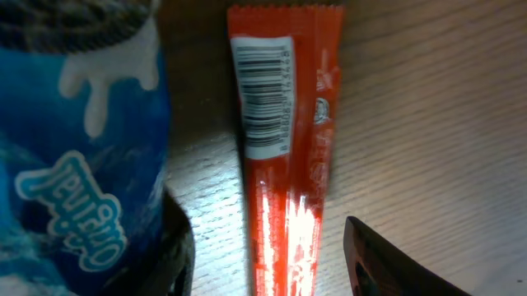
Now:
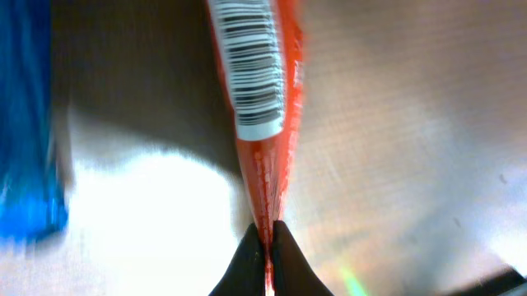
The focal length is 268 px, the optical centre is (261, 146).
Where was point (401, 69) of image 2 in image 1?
[425, 175]
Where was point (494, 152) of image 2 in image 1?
out of view
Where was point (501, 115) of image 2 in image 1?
out of view
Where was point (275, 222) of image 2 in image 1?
on the gripper
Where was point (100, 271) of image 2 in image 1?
out of view
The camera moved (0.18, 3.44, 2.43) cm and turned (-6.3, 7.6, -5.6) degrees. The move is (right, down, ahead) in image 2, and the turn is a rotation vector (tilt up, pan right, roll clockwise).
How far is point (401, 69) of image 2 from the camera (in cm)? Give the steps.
Same point in image 1: (425, 175)
Lens distortion: small
With the camera's turn undone = (425, 175) rotated by (6.3, -7.6, 5.6) degrees = (377, 157)
Disparity in y = 157 - 69 = 88 px
Pixels from centre = 157 - 146 = 11 px
Depth = (focal length * move down - pixels from centre * move ahead) / disparity = (268 * 3.44 - 11 * 2.43) / 88 = (921.92 - 26.73) / 88 = 895.19 / 88 = 10.2 cm
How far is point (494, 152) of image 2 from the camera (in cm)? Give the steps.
Same point in image 1: out of view, so can't triangulate
Depth ≈ 15.6 cm
